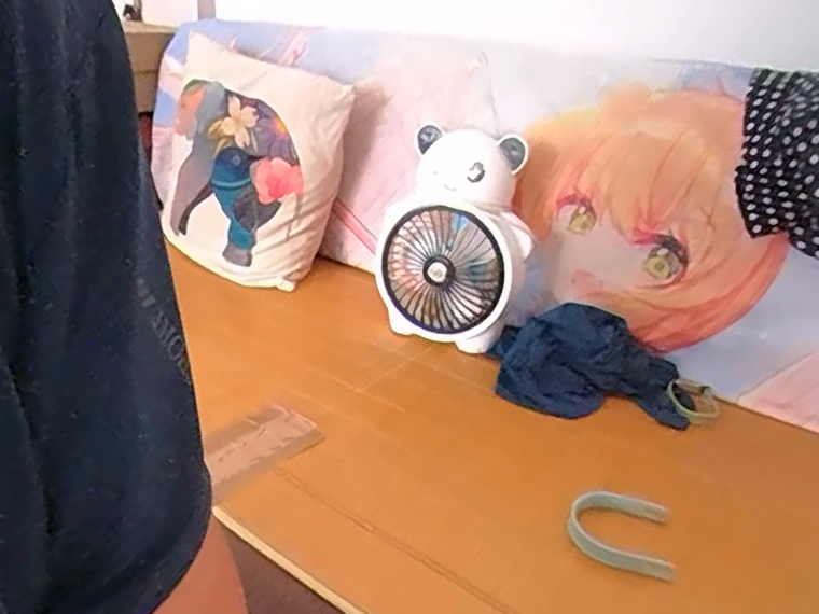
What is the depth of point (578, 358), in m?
0.878
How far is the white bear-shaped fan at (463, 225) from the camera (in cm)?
97.9
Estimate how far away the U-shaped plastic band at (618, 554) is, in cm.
63.1
